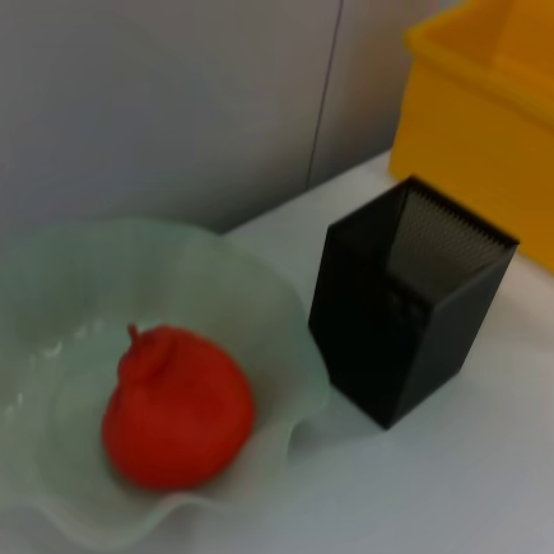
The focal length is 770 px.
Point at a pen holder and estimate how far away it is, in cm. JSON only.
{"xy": [404, 299], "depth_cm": 38.7}
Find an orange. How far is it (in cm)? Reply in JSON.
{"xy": [175, 408], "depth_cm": 39.8}
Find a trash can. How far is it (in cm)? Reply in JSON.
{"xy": [512, 115], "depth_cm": 49.5}
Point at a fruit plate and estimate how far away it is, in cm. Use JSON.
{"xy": [3, 369], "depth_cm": 45.7}
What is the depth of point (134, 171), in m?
0.505
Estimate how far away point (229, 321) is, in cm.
47.6
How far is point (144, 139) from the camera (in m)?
0.492
